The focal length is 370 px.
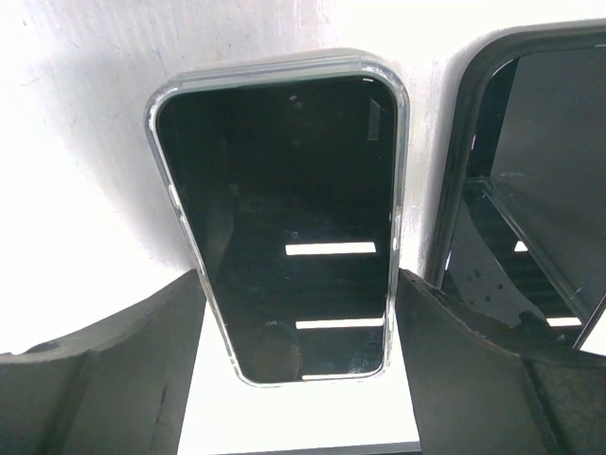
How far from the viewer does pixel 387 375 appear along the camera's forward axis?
0.200 metres

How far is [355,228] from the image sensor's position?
0.126 m

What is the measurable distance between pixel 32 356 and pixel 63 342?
0.014 metres

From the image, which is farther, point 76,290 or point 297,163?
point 76,290

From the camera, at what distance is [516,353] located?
0.067m

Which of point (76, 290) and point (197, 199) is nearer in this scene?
point (197, 199)

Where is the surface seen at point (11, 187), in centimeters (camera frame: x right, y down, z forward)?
(-10.1, -1.6, 12.7)

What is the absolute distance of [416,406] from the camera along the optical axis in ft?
0.389

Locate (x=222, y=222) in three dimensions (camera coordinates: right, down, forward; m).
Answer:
(-0.027, -0.003, 0.124)

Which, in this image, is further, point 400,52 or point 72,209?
point 72,209

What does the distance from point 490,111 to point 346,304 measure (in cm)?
8.5

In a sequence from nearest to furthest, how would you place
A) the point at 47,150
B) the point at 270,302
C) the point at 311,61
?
1. the point at 311,61
2. the point at 47,150
3. the point at 270,302

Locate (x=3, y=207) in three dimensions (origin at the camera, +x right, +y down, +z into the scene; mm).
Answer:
(-108, -9, 131)

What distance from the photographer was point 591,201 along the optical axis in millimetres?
125

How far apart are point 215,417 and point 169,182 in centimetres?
16.7

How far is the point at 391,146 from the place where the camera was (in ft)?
0.362

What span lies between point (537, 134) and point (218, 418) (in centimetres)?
21.9

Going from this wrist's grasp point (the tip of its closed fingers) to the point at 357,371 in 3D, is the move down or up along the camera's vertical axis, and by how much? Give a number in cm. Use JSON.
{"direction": "down", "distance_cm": 4.8}

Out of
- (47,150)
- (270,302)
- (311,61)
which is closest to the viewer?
(311,61)

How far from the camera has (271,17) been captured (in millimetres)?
99

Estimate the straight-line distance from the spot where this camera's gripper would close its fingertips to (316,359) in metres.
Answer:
0.046

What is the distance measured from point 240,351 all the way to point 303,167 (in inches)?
3.69

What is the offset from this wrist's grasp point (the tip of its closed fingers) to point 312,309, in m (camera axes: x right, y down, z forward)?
(0.005, 0.014, 0.000)

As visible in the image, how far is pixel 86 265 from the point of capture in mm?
149

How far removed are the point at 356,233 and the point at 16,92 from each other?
0.113 m

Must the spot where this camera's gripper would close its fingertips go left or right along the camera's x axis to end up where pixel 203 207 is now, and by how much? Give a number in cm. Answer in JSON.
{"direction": "left", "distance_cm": 3.1}

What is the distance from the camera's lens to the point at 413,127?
11.8 centimetres
